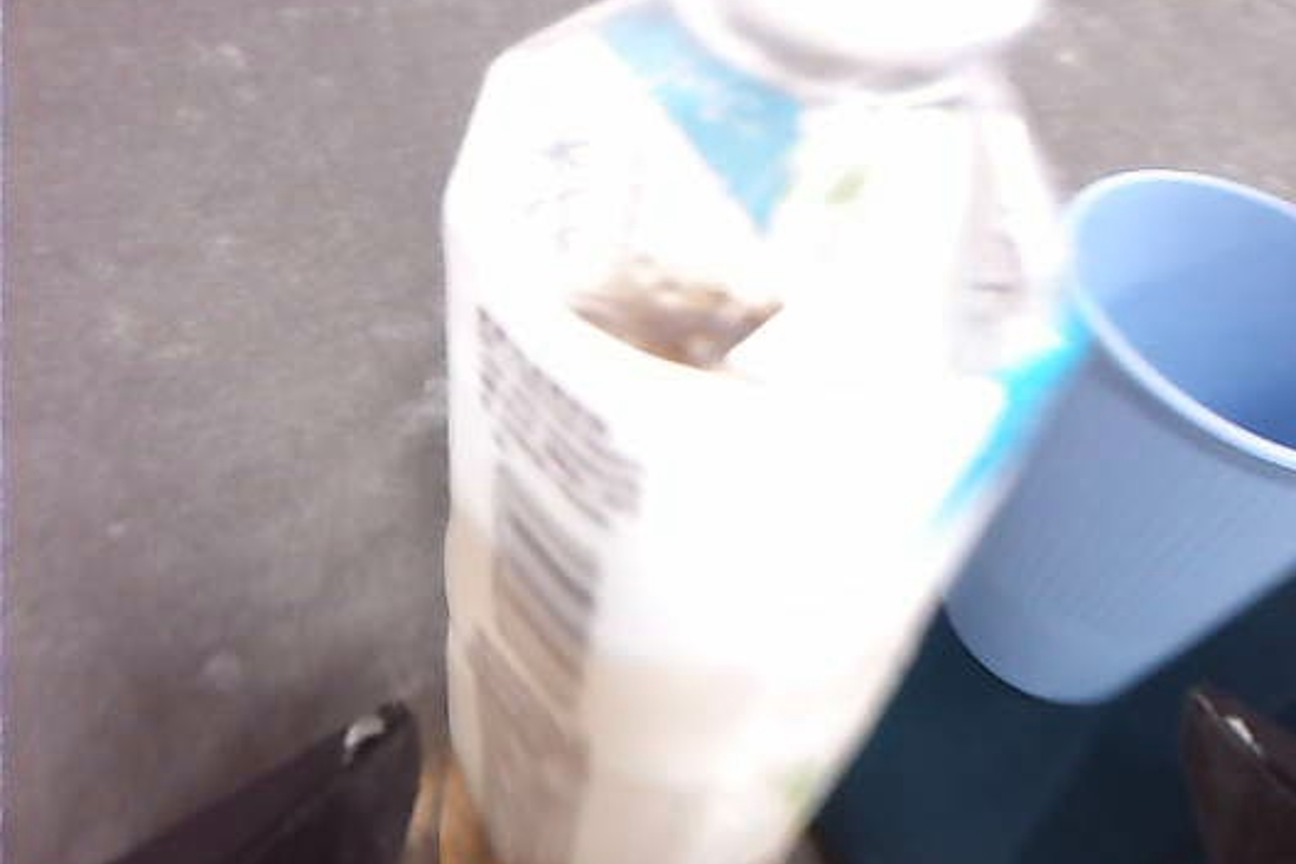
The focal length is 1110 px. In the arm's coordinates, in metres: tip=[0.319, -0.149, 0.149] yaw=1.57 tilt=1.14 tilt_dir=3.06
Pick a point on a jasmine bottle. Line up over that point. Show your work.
Jasmine bottle: at (715, 484)
Going straight down, the gripper lands at: (813, 728)
Offset right in the image ≈ -0.015 m
Offset up in the image ≈ 0.001 m
Image right, in the arm's axes = (cos(yaw), sin(yaw)) = (cos(1.57), sin(1.57)) = (0.001, 1.000)
Image up, in the arm's axes = (-sin(yaw), cos(yaw)) = (-1.000, 0.001)
Move = offset right × image right + offset up × image up = -0.015 × (0.001, 1.000) + 0.001 × (-1.000, 0.001) = (-0.001, -0.015) m
Target = tip + move = (0.319, -0.149) + (-0.001, -0.015) = (0.318, -0.164) m
Length of the move = √((-0.001)² + (-0.015)²) = 0.015 m
Lined up to begin with (within 0.02 m)? 0.015 < 0.02, so yes
